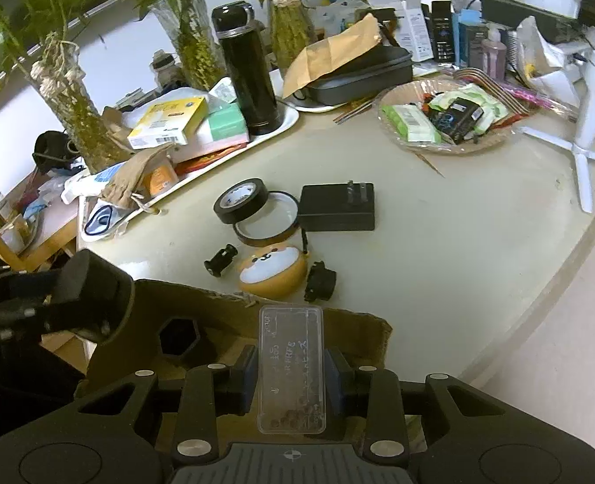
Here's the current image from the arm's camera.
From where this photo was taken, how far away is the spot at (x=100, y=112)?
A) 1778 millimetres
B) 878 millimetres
B) 878 millimetres
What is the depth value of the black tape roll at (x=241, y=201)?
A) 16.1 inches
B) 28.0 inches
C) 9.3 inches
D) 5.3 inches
A) 16.1 inches
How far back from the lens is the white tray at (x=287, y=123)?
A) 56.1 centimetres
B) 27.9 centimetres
A) 56.1 centimetres
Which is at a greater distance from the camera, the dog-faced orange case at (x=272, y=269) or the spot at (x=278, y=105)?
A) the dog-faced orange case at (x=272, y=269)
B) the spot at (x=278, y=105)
B) the spot at (x=278, y=105)
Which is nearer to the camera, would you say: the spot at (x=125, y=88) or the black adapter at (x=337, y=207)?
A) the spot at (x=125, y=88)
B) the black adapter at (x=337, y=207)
B) the black adapter at (x=337, y=207)
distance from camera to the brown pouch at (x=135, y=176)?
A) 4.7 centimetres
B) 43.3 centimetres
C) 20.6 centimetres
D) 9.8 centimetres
B) 43.3 centimetres
